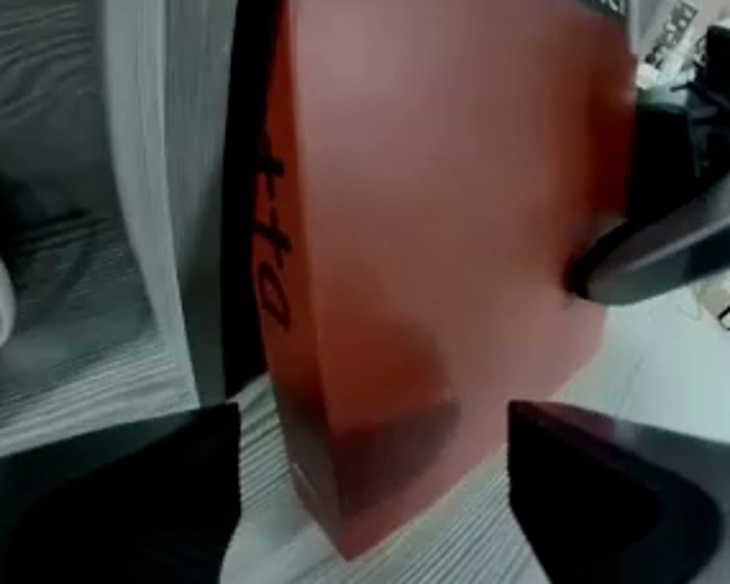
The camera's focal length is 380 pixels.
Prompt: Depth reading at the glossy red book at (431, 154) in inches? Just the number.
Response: 3.2

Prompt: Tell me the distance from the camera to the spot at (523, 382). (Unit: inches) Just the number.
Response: 5.9

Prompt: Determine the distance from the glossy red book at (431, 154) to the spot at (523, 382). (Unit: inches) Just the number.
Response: 4.3

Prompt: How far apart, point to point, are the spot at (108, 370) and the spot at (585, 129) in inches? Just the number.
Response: 8.3

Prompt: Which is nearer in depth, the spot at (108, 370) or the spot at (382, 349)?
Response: spot at (382, 349)

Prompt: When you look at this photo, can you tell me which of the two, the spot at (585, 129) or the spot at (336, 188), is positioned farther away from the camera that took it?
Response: spot at (585, 129)

